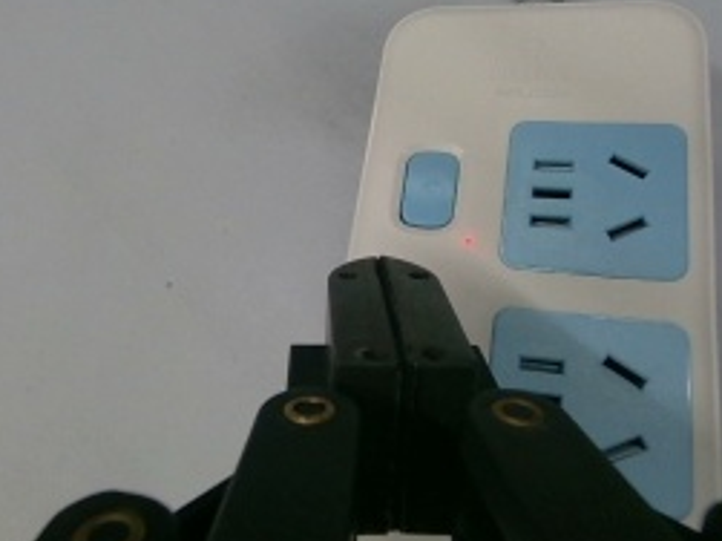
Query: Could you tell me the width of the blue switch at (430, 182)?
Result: 12 mm.
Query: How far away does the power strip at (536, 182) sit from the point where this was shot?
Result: 129 mm.
